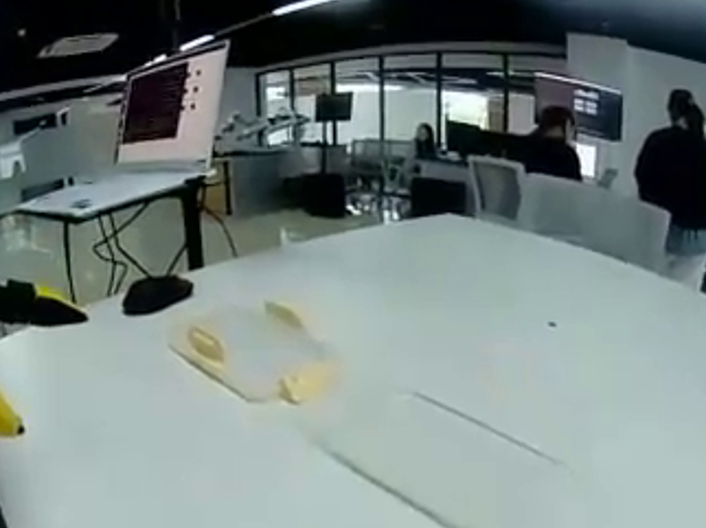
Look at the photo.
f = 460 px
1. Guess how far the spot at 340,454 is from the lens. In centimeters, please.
I'd say 29.8 cm.
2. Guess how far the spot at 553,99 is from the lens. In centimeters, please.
I'd say 260.2 cm.
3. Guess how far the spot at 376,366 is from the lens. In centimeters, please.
I'd say 42.2 cm.
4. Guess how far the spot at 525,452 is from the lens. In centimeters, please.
I'd say 30.7 cm.
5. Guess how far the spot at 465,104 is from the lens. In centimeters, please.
I'd say 495.4 cm.
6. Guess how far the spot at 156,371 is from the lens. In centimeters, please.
I'd say 40.2 cm.
